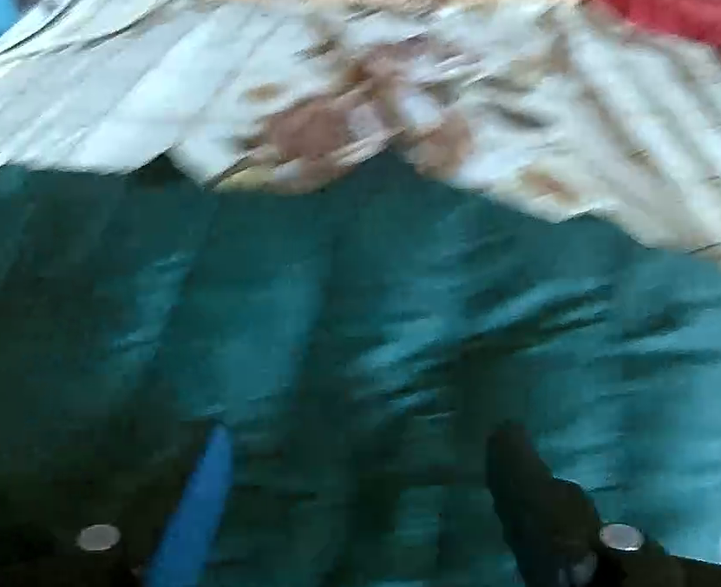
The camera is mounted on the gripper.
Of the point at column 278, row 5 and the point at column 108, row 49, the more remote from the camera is the point at column 278, row 5.
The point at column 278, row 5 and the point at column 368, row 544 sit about 822 mm from each other.
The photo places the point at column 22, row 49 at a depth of 653 mm.
